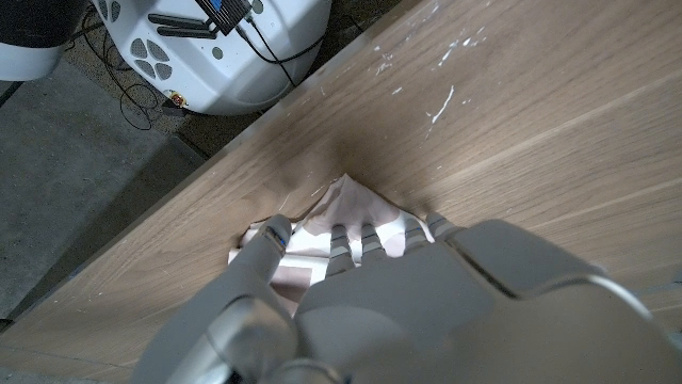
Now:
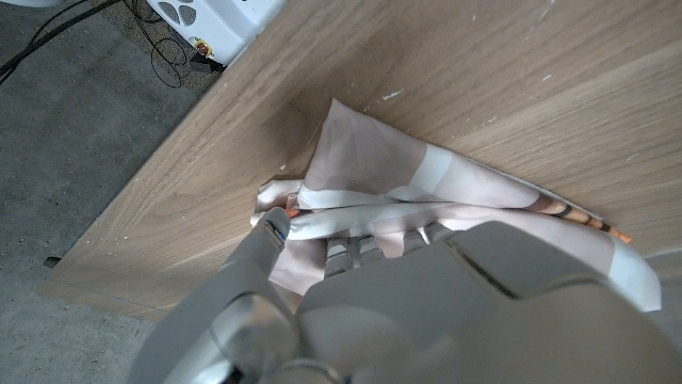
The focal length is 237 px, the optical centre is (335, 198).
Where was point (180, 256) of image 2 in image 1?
[157, 308]
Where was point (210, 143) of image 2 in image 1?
[196, 210]
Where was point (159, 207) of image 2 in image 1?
[142, 264]
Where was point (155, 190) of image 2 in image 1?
[140, 250]
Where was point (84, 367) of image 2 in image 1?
out of view
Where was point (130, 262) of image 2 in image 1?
[102, 319]
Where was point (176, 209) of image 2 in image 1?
[159, 265]
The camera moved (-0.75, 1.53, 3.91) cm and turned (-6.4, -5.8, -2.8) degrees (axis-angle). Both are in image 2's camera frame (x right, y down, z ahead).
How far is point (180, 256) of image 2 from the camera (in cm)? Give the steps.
Match in image 1: (157, 308)
Lens distortion: small, but non-square pixels can throw off triangulation
Depth by eye ≈ 26.1 cm
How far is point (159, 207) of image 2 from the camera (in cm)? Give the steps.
Match in image 1: (142, 264)
Lens distortion: small
Corrected for the turn = (142, 264) rotated by (6.4, 5.8, 2.8) degrees = (180, 225)
Shift in x = 180 - 159 = 21 px
Pixels from centre = 180 - 335 = -155 px
Depth = (focal length * move right - pixels from centre * move ahead) / shift = (237 * (-0.75) - (-155) * 3.91) / 21 = (-177.75 - (-606.05)) / 21 = 428.3 / 21 = 20.4 cm
